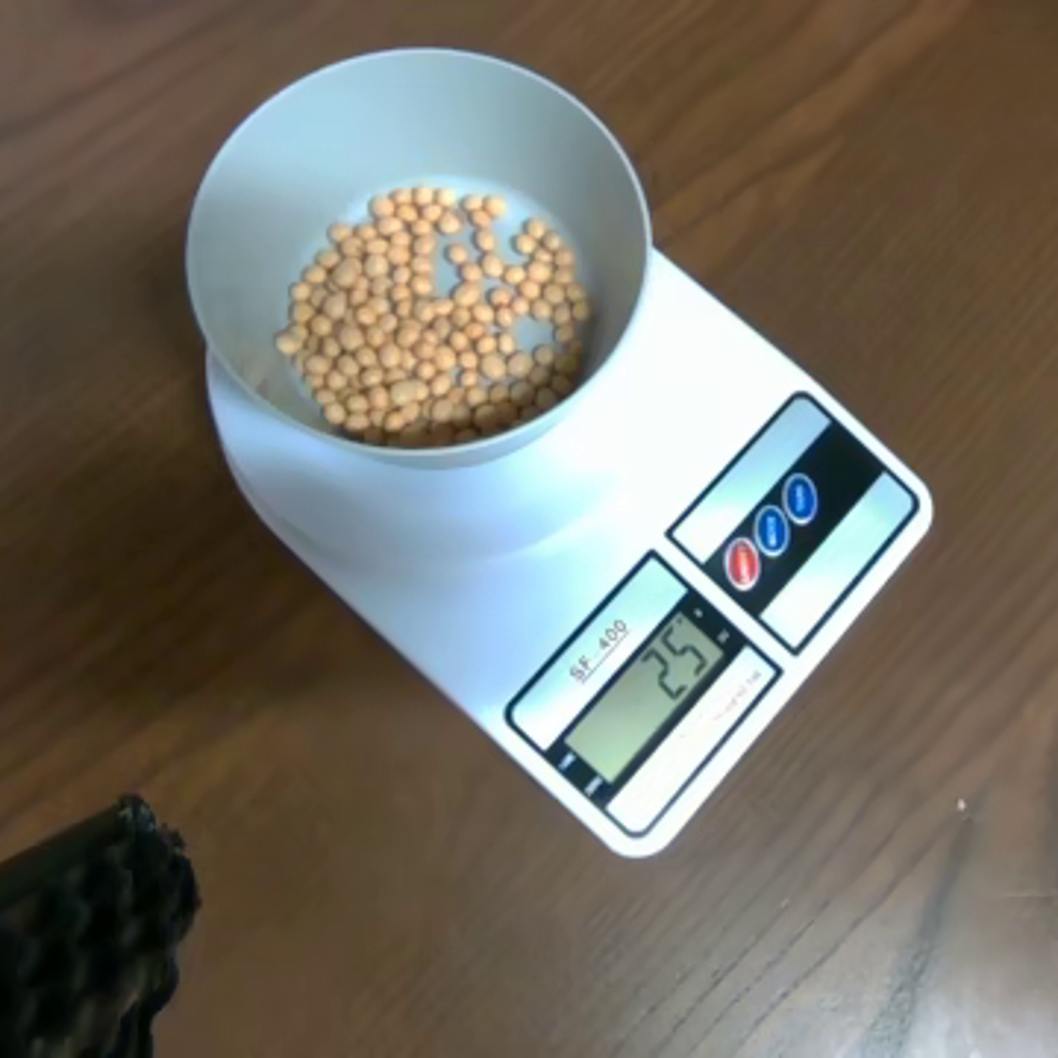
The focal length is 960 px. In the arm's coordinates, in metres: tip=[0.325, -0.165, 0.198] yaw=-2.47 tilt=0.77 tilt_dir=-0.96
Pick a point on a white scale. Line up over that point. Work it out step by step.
White scale: at (618, 577)
Spot straight below the gripper: (586, 844)
Gap right in the image ≈ 0.007 m
Gap up in the image ≈ 0.078 m
Image right, in the arm's axes = (cos(yaw), sin(yaw)) = (cos(-2.47), sin(-2.47)) = (-0.783, -0.622)
Image up, in the arm's axes = (-sin(yaw), cos(yaw)) = (0.622, -0.783)
Move = gap right · image right + gap up · image up = 0.007 · (-0.783, -0.622) + 0.078 · (0.622, -0.783) = (0.043, -0.065) m
Goal = tip + move = (0.325, -0.165) + (0.043, -0.065) = (0.368, -0.230) m
Length of the move = √(0.043² + (-0.065)²) = 0.078 m
Lined up already (within 0.02 m)? 0.078 ≥ 0.02, so no
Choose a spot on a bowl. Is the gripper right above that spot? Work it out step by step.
Bowl: at (424, 116)
Spot straight below the gripper: (586, 844)
Gap right in the image ≈ -0.055 m
Gap up in the image ≈ 0.203 m
Image right, in the arm's axes = (cos(yaw), sin(yaw)) = (cos(-2.47), sin(-2.47)) = (-0.783, -0.622)
Image up, in the arm's axes = (-sin(yaw), cos(yaw)) = (0.622, -0.783)
Move = gap right · image right + gap up · image up = -0.055 · (-0.783, -0.622) + 0.203 · (0.622, -0.783) = (0.169, -0.125) m
Goal = tip + move = (0.325, -0.165) + (0.169, -0.125) = (0.494, -0.290) m
Length of the move = √(0.169² + (-0.125)²) = 0.210 m
Lined up (within 0.02 m)? 0.210 ≥ 0.02, so no
